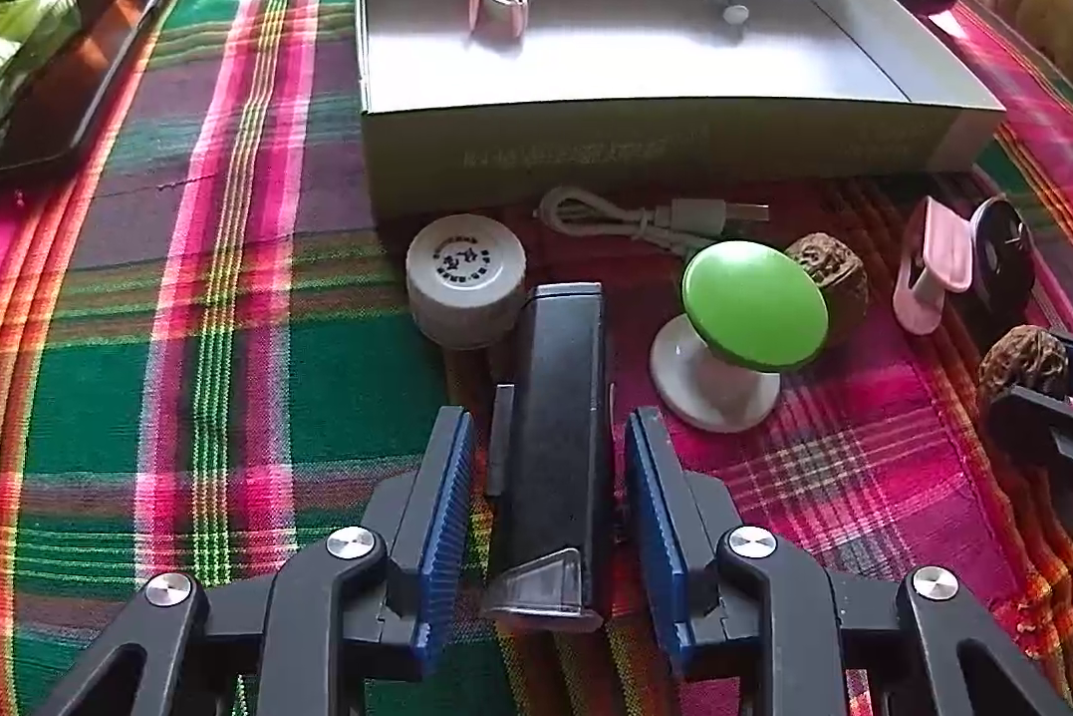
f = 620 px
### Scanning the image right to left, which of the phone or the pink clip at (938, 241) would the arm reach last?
The phone

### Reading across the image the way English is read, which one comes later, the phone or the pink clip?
The pink clip

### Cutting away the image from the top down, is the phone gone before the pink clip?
Yes

